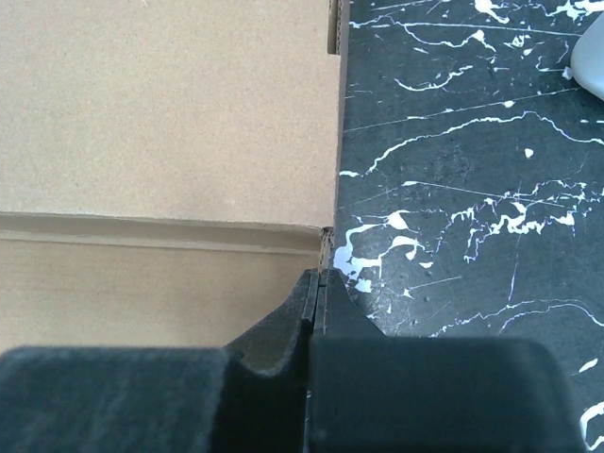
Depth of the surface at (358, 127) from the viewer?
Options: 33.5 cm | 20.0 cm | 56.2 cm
20.0 cm

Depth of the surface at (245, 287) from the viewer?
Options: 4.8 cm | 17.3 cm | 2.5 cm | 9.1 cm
17.3 cm

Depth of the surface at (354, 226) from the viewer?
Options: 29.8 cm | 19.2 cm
19.2 cm

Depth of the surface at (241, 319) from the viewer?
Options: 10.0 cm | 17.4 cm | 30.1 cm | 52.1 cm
17.4 cm

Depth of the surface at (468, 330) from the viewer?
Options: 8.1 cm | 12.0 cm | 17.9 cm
17.9 cm

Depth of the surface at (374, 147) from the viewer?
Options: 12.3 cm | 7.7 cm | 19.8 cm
19.8 cm

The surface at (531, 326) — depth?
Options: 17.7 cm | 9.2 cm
17.7 cm

